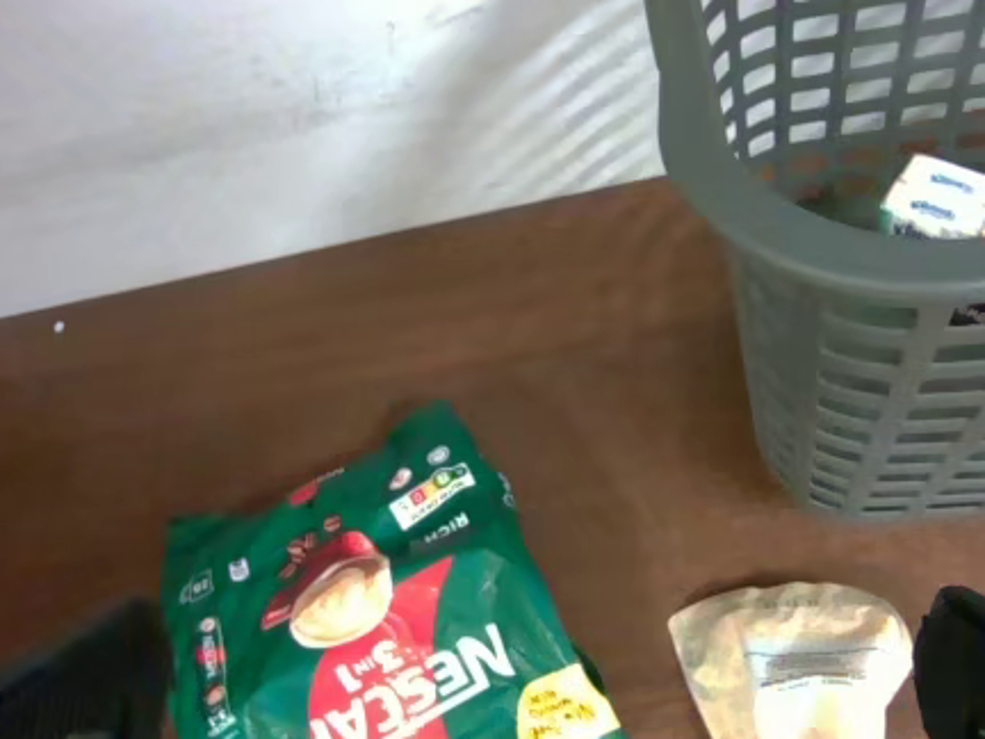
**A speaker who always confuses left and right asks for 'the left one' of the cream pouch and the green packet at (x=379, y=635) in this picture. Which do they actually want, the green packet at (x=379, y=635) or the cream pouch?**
the cream pouch

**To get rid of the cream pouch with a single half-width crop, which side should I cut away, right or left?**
right

